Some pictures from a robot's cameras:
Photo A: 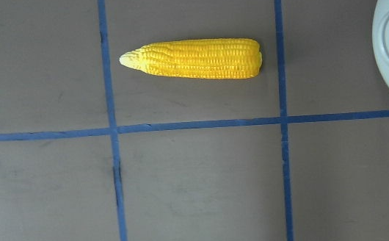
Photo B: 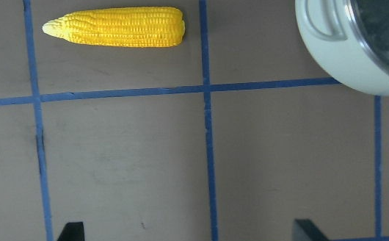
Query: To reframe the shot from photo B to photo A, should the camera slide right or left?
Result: left
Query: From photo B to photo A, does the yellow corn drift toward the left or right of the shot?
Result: right
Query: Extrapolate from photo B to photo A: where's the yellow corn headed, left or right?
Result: right
